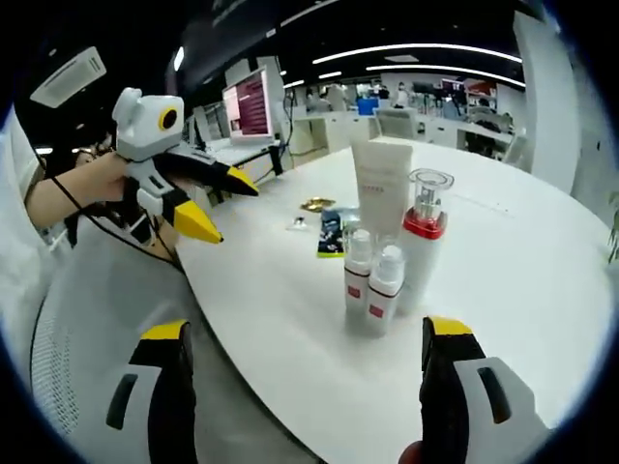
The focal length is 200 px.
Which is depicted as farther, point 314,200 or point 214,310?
point 314,200

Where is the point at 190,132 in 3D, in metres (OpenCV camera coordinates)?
(-0.883, -0.766, 1.246)

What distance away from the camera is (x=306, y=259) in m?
0.339

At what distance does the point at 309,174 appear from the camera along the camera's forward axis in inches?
26.69

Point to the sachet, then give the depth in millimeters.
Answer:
[337, 230], 386 millimeters

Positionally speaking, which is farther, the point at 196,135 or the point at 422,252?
the point at 196,135

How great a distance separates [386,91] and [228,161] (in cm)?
548.2

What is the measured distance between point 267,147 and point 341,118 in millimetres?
2496

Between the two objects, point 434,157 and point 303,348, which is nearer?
point 303,348

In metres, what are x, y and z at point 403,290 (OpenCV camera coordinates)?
(0.108, 0.063, 0.202)

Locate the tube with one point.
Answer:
[382, 183]

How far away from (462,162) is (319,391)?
0.894 m

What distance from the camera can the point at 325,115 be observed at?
2.982 meters

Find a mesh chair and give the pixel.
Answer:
(58,358)

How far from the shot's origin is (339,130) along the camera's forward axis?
263.0cm

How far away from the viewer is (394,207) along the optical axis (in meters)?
0.183

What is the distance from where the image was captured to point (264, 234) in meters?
0.423

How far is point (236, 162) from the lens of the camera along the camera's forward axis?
521mm

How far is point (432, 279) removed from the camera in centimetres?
25.2

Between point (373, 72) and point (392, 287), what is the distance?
19.913ft
